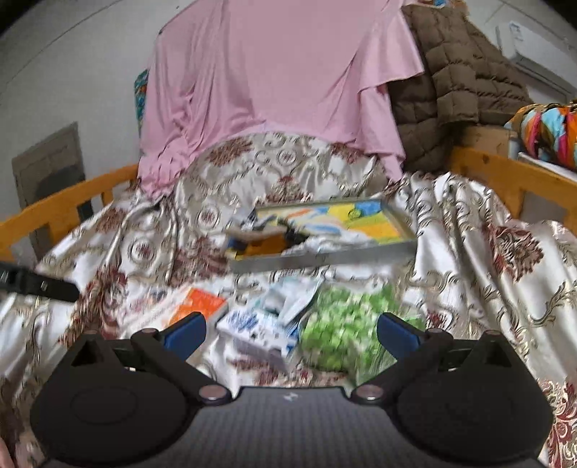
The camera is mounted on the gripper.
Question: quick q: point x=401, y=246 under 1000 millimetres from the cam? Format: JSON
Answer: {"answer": true}

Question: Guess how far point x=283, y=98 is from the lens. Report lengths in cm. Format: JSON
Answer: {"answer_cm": 100.5}

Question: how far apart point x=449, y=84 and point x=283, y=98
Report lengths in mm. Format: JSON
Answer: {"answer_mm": 683}

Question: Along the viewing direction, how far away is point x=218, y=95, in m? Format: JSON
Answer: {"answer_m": 1.025}

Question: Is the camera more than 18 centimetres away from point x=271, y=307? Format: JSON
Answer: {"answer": true}

